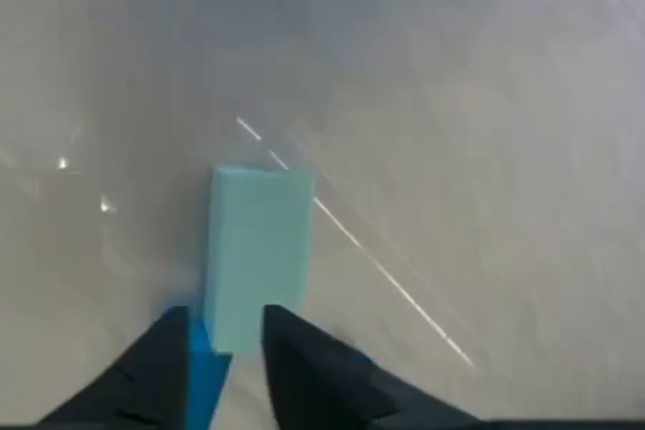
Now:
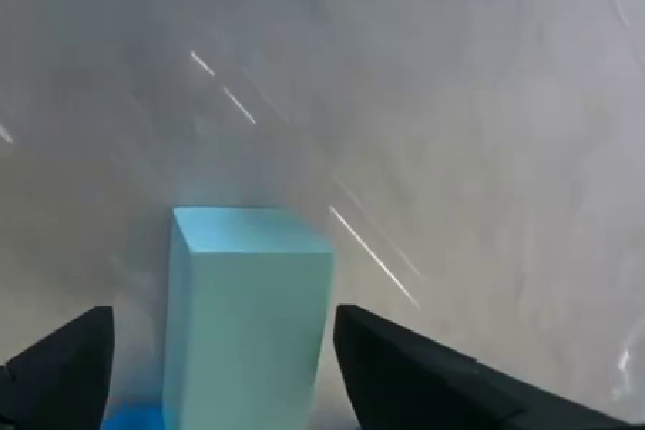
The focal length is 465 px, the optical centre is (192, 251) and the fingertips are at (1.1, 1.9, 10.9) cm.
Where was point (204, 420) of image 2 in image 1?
[238, 297]
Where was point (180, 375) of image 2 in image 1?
[216, 265]
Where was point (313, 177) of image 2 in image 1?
[310, 150]
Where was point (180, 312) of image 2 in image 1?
[220, 229]
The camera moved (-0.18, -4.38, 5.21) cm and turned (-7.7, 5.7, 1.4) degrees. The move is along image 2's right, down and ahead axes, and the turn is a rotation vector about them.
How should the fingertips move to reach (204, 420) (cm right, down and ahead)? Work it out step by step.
Match in image 1: (238, 297)
Lens distortion: small
Without the rotation = (238, 297) rotated by (7.7, -5.7, -1.4) degrees = (192, 234)
Disparity in y = 234 - 420 = -186 px
Pixels from centre = 234 - 251 = -17 px
Depth = (focal length × move down - pixels from centre × move ahead) / disparity = (465 × (-4.38) - (-17) × 5.21) / (-186) = (-2036.7 - (-88.57)) / (-186) = -1948.13 / (-186) = 10.5 cm
Right of the camera = (x - centre x) × depth / focal length = (204 - 192) × 10.5 / 465 = 0.3 cm
Down from the camera = (y - centre y) × depth / focal length = (420 - 251) × 10.5 / 465 = 3.8 cm
Offset = (right, down, depth) - fingertips = (0.3, 3.8, 10.5) - (1.1, 1.9, 10.9) = (-0.8, 1.9, -0.4) cm
Would the fingertips close on that exact spot? maybe
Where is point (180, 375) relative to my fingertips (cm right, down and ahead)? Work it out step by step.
Match in image 1: (216, 265)
Lens distortion: small
Without the rotation = (216, 265) rotated by (7.7, -5.7, -1.4) degrees = (169, 202)
Disparity in y = 202 - 375 = -173 px
Pixels from centre = 202 - 251 = -49 px
Depth = (focal length × move down - pixels from centre × move ahead) / disparity = (465 × (-4.38) - (-49) × 5.21) / (-173) = (-2036.7 - (-255.29)) / (-173) = -1781.41 / (-173) = 10.3 cm
Right of the camera = (x - centre x) × depth / focal length = (180 - 192) × 10.3 / 465 = -0.3 cm
Down from the camera = (y - centre y) × depth / focal length = (375 - 251) × 10.3 / 465 = 2.7 cm
Offset = (right, down, depth) - fingertips = (-0.3, 2.7, 10.3) - (1.1, 1.9, 10.9) = (-1.4, 0.8, -0.6) cm
Would the fingertips close on that exact spot? yes
